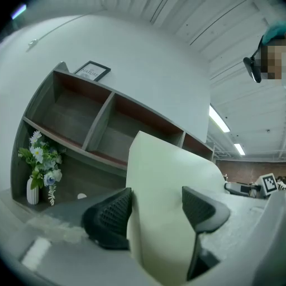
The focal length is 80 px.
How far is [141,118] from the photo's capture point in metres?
0.37

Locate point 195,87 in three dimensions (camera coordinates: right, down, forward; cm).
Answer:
(44.9, -50.9, 58.9)

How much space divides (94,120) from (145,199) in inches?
9.69

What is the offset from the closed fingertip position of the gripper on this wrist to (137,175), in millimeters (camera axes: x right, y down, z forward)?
(-33, -14, 2)

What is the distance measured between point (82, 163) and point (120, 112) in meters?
0.28

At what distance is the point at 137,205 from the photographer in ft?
0.31

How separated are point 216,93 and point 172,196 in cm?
223.7

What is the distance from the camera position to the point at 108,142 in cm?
36.5

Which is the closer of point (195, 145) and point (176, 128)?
point (176, 128)

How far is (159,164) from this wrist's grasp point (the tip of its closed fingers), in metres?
0.03

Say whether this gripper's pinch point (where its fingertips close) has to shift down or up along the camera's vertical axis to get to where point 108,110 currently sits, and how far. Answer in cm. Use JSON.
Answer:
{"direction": "up", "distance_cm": 17.3}

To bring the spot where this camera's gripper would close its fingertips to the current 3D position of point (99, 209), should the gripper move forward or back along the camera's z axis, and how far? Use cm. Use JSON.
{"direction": "back", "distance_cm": 4.9}

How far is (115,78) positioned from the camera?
1.312 ft

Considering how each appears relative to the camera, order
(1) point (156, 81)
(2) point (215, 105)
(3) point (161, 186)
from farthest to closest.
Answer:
1. (2) point (215, 105)
2. (1) point (156, 81)
3. (3) point (161, 186)

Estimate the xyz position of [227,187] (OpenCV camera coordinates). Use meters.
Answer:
(0.237, 0.131, 0.152)

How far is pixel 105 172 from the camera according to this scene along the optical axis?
0.35 meters

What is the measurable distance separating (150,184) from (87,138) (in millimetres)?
221

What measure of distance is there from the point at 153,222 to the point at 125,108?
0.36 metres

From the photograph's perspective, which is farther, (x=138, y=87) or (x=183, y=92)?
(x=183, y=92)

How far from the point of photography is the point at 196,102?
0.57 metres

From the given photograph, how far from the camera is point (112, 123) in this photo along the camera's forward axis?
0.38 m

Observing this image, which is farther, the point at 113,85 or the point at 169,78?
the point at 169,78

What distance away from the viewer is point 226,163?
3278mm

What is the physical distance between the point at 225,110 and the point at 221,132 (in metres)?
1.07

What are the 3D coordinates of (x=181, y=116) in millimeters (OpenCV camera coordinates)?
(250, -177, 502)

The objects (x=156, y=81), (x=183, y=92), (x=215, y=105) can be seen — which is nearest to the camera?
(x=156, y=81)

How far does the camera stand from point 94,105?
1.166 feet
